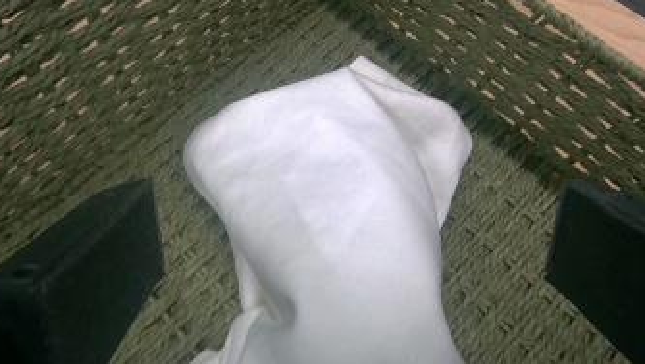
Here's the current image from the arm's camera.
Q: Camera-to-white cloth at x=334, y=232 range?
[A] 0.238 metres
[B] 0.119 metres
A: B
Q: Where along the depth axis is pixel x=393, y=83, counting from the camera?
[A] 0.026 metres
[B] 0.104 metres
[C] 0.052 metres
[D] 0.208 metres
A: D
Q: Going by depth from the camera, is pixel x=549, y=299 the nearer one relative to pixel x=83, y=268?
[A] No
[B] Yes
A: A
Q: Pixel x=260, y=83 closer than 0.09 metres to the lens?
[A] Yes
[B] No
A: B
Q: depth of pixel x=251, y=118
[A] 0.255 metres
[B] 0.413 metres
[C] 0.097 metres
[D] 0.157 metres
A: D
